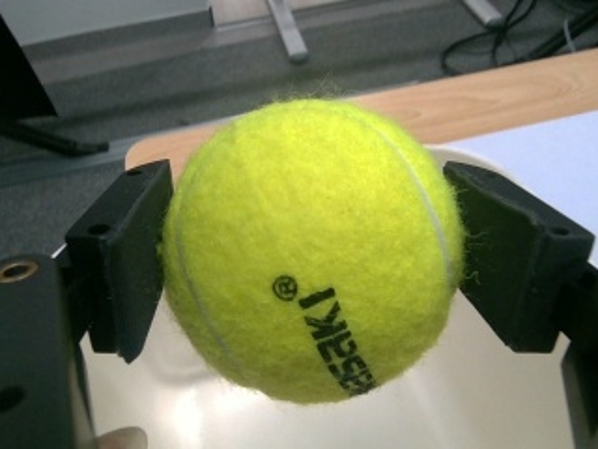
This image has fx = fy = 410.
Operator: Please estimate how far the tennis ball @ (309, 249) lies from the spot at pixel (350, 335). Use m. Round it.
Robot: 0.02 m
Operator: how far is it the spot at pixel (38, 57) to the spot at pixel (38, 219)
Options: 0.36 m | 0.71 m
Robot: 0.71 m
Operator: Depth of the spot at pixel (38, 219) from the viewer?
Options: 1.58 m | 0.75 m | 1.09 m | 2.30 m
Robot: 1.09 m
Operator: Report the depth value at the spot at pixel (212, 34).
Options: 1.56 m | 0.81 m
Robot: 1.56 m
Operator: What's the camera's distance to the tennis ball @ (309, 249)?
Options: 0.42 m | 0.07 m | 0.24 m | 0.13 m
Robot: 0.07 m
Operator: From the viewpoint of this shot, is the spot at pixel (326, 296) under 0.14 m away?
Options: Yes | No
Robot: Yes
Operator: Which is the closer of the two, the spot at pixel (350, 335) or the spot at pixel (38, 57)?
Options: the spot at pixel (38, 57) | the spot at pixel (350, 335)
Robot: the spot at pixel (350, 335)
